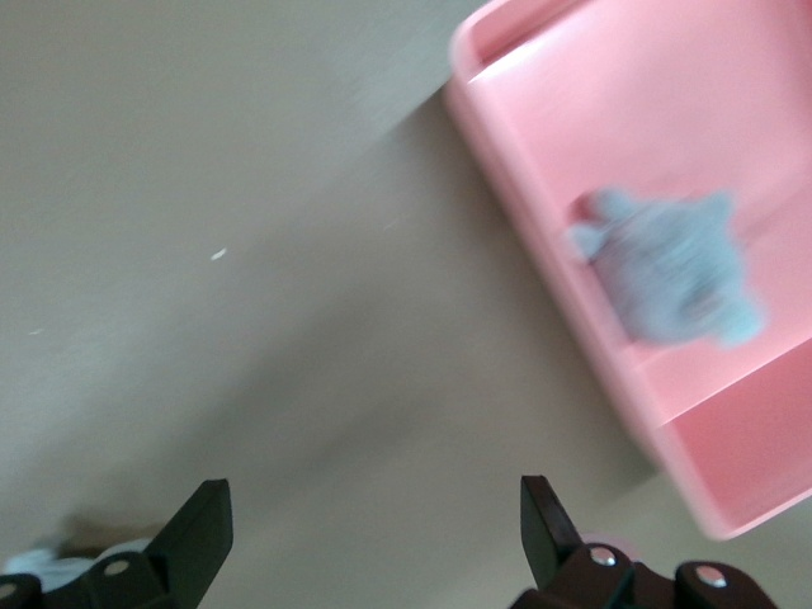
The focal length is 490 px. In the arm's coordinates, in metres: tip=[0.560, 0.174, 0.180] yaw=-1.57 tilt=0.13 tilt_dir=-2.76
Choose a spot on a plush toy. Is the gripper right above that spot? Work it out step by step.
Plush toy: at (664, 256)
Going straight down, the gripper lands at: (377, 331)
Gap right in the picture ~ 0.190 m
Gap up in the picture ~ 0.051 m
Picture right, in the arm's axes = (cos(yaw), sin(yaw)) = (cos(-1.57), sin(-1.57)) = (0.001, -1.000)
Picture up, in the arm's axes = (-sin(yaw), cos(yaw)) = (1.000, 0.001)
Move = gap right * picture right + gap up * picture up = 0.190 * (0.001, -1.000) + 0.051 * (1.000, 0.001) = (0.051, -0.190) m
Target = tip + move = (0.560, 0.174) + (0.051, -0.190) = (0.611, -0.016) m
Length of the move = sqrt(0.051**2 + (-0.190)**2) = 0.197 m
Lined up (within 0.02 m)? 0.197 >= 0.02, so no
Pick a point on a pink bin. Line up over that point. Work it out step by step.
Pink bin: at (664, 98)
Going straight down, the gripper lands at: (377, 331)
Gap right in the picture ~ 0.189 m
Gap up in the picture ~ 0.152 m
Picture right, in the arm's axes = (cos(yaw), sin(yaw)) = (cos(-1.57), sin(-1.57)) = (0.001, -1.000)
Picture up, in the arm's axes = (-sin(yaw), cos(yaw)) = (1.000, 0.001)
Move = gap right * picture right + gap up * picture up = 0.189 * (0.001, -1.000) + 0.152 * (1.000, 0.001) = (0.152, -0.189) m
Target = tip + move = (0.560, 0.174) + (0.152, -0.189) = (0.712, -0.015) m
Length of the move = sqrt(0.152**2 + (-0.189)**2) = 0.243 m
Lined up to begin with (within 0.02 m)? 0.243 >= 0.02, so no
